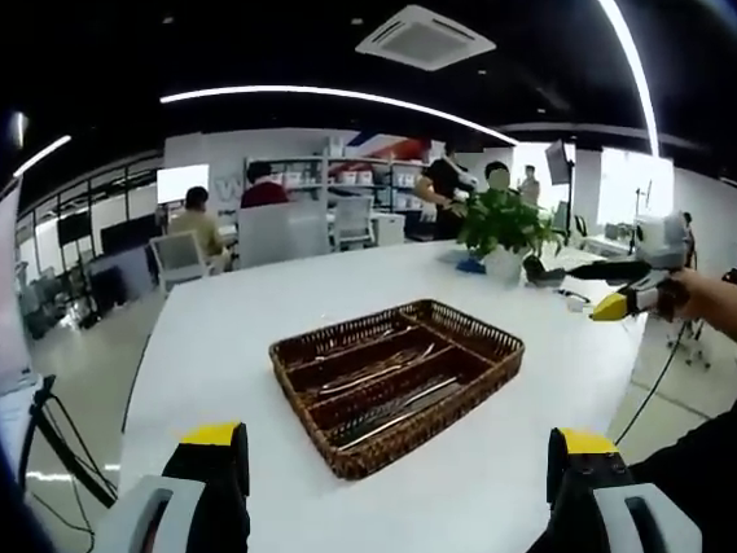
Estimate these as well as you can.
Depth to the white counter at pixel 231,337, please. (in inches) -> Approximately 21.2 inches
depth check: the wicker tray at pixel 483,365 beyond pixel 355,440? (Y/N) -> Y
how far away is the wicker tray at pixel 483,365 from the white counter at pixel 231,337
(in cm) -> Approximately 50.4 centimetres
